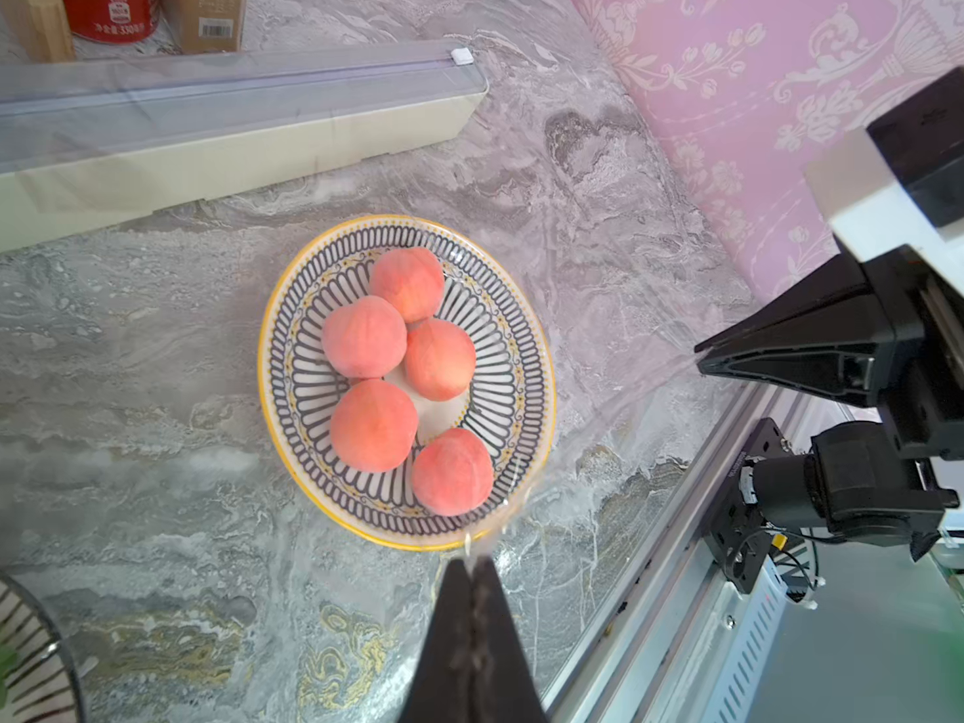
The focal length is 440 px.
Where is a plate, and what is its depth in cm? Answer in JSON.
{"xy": [504, 409], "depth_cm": 33.8}
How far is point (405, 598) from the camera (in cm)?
26.8
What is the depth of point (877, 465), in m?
0.364
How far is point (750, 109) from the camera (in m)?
0.617
